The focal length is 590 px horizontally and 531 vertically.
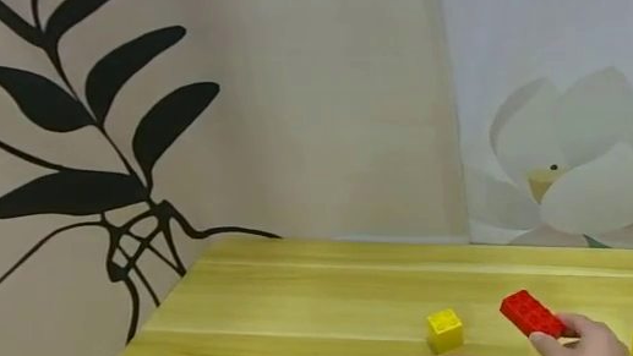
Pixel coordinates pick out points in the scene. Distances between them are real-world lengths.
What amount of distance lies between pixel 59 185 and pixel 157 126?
157 millimetres

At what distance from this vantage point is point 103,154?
0.728 meters

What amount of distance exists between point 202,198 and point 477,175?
0.394 m

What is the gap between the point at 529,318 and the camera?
56.2cm

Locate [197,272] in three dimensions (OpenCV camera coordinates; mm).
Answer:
(-152, 141, 897)

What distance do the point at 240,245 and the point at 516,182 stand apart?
41.4cm

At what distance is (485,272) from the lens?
2.565 ft

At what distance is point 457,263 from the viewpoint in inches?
31.83

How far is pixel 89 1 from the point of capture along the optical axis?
70.1 cm

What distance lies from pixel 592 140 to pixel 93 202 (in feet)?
1.882

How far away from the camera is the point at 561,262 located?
76.7 cm

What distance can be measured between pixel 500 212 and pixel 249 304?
1.141 feet

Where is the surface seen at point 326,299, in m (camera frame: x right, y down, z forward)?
(0.015, 0.172, 0.797)

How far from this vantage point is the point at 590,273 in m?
0.733

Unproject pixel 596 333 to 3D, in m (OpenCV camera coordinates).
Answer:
(0.241, 0.156, 0.486)

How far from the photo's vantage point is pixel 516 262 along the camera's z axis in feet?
2.577

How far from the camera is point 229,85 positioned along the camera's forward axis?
0.776m
